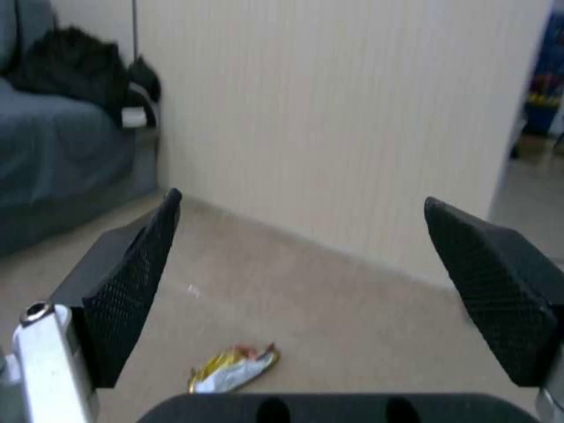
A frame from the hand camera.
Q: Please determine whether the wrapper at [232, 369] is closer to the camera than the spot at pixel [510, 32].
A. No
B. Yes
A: B
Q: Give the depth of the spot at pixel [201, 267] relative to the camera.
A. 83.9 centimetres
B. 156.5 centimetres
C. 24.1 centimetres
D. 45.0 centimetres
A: A
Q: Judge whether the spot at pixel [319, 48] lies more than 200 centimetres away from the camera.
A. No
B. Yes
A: A
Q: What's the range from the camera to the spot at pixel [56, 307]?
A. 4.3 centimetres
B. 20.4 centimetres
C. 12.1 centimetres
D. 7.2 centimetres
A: D
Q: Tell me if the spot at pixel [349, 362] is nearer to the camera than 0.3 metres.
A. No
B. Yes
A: A
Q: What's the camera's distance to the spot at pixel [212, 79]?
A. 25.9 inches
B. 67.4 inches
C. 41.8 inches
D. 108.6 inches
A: C
